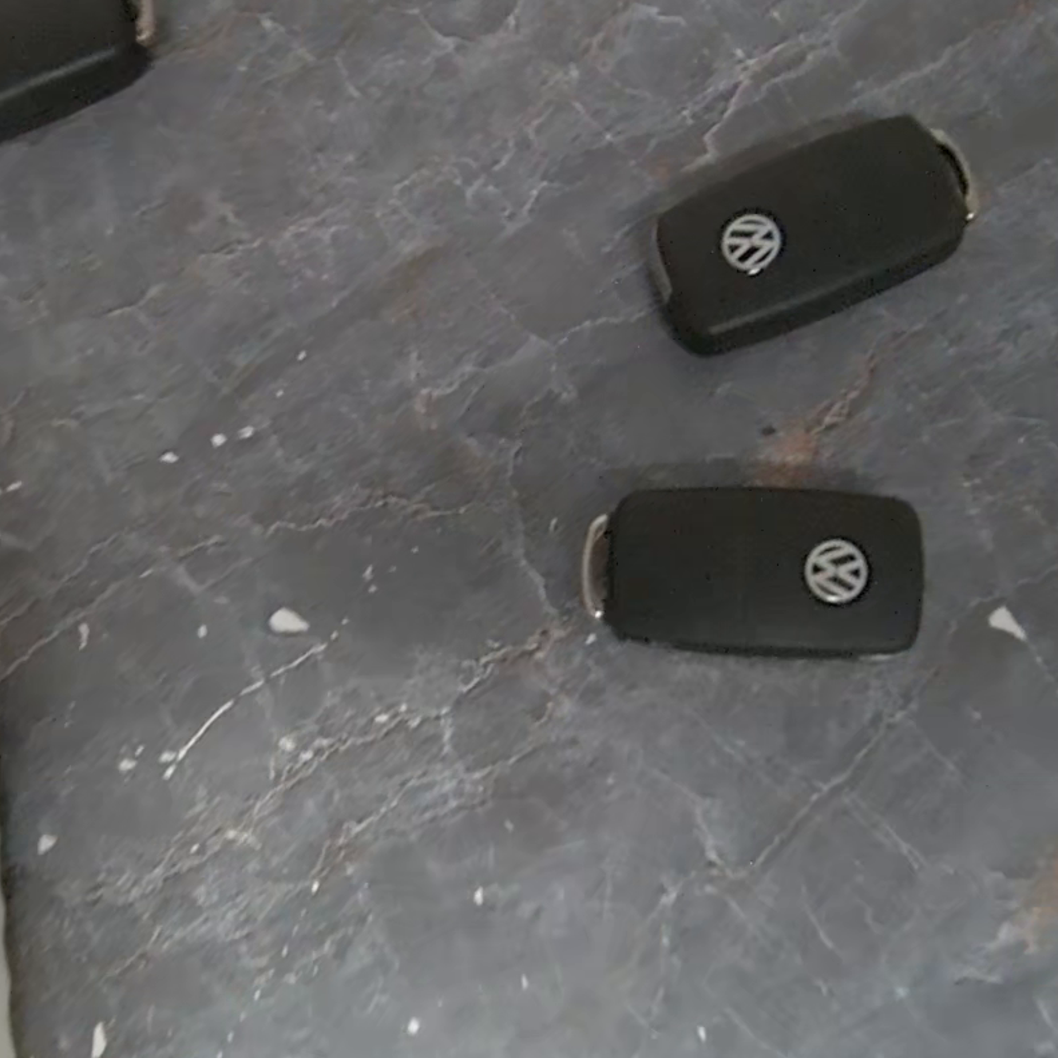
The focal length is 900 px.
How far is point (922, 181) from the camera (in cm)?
19.5
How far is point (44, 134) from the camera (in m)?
0.241
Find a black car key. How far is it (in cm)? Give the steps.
Pixel: (841, 217)
Edges: (658, 297), (963, 166)
Apparent span = √((963 - 658)² + (297 - 166)²) = 332 px
Physical span ≈ 7.0 cm
Distance = focal length × physical span / apparent span = 900 × 7.0 / 332 = 19.0 cm
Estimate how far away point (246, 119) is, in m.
0.234
